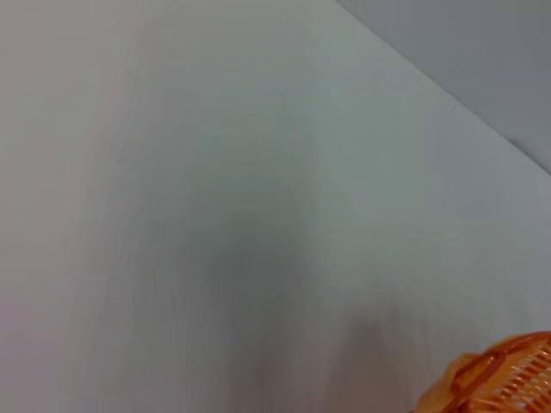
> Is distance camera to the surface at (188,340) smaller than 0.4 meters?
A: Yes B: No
A
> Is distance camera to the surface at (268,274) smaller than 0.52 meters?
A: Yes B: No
A
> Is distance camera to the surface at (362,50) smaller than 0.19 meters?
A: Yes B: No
B
